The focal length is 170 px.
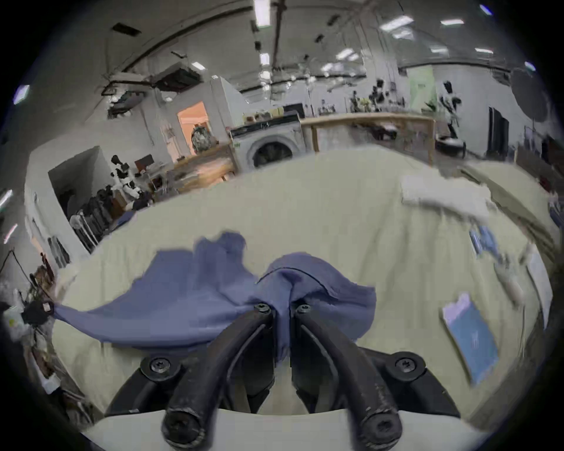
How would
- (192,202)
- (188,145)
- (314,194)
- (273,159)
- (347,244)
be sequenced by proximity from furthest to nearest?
(188,145) → (273,159) → (192,202) → (314,194) → (347,244)

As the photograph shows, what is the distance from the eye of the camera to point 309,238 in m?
0.356

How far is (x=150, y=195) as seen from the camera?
3067 mm

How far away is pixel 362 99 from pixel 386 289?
703.9cm

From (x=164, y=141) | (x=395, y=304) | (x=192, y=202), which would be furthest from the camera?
(x=164, y=141)

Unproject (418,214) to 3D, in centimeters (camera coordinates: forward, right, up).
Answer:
(31.8, 33.0, 2.6)

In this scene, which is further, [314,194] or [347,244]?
[314,194]

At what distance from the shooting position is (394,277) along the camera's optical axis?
22.7 centimetres

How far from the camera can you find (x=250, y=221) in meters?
0.469

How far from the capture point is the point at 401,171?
509 millimetres

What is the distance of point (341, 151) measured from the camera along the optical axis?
84.2 cm

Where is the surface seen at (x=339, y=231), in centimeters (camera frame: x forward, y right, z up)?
(34.9, 12.5, -1.2)

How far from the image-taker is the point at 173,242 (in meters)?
0.479

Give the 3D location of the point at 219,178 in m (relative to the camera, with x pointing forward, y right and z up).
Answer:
(1.579, -0.630, 0.473)

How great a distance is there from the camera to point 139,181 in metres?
3.953

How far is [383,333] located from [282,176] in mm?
658

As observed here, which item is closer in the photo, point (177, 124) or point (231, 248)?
point (231, 248)

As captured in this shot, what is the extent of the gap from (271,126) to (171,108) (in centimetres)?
628.7

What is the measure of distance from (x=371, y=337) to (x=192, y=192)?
1030 mm

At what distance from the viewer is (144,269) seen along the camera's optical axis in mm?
389

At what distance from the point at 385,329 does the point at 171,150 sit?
268.42 inches

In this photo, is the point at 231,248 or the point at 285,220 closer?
the point at 231,248

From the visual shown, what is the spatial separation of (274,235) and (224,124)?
20.782 ft
